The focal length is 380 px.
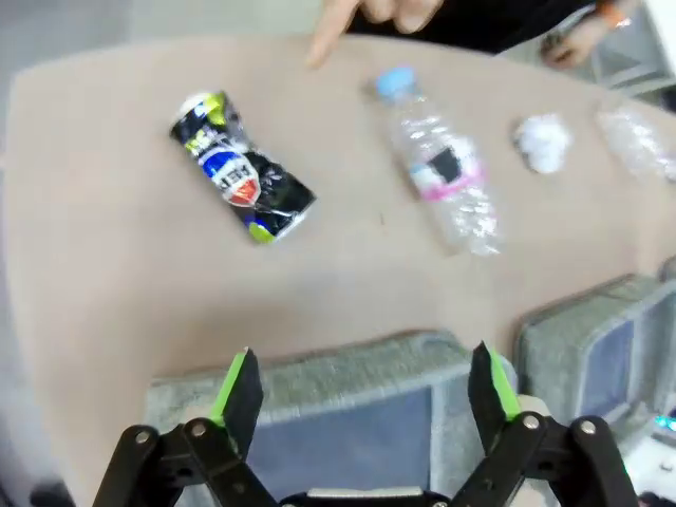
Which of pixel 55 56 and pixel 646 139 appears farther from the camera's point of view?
pixel 55 56

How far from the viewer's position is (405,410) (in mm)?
322

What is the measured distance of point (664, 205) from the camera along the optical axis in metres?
0.48

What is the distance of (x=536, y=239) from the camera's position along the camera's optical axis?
37.5 centimetres

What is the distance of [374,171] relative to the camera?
0.32 meters

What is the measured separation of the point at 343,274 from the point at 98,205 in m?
0.20

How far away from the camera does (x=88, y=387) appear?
246 millimetres

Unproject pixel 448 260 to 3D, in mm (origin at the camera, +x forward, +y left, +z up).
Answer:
(340, -96, -1)

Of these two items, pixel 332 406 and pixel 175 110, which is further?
pixel 175 110

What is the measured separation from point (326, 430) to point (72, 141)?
31.6 centimetres

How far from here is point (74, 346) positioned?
24.3 centimetres

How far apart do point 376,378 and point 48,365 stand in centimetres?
25.9

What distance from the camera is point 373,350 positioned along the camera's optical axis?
303 mm

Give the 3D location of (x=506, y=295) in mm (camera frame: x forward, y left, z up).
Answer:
(363, -166, -36)

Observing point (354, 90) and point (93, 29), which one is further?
point (93, 29)

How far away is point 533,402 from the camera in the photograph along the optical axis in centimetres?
10.1

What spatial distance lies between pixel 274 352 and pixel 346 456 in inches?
4.61

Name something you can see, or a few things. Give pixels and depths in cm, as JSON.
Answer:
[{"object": "dark can", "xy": [241, 170], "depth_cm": 24.5}, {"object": "bottle", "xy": [438, 163], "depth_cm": 28.6}, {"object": "paper", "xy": [541, 143], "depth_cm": 33.8}]
